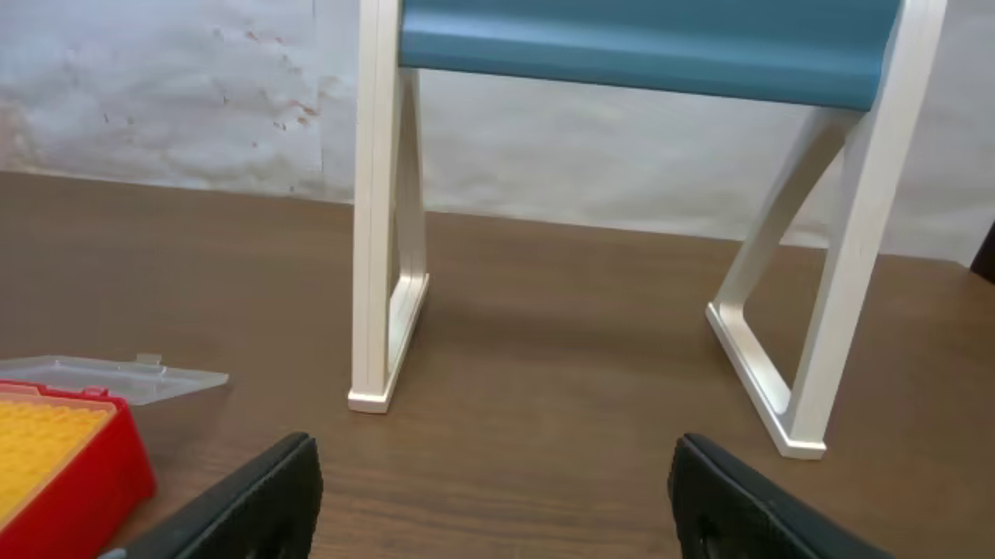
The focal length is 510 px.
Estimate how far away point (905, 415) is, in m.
0.38
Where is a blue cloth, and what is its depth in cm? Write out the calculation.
Position in the image: (789, 52)
Edge pixels: (400, 55), (882, 55)
Apparent size = 882 - 400 = 482 px
Actual size ≈ 25.3 cm
Distance from the camera = focal length · actual size / apparent size = 510 · 25.3 / 482 = 26.8 cm
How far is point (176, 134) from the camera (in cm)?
59.7
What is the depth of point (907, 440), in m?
0.35
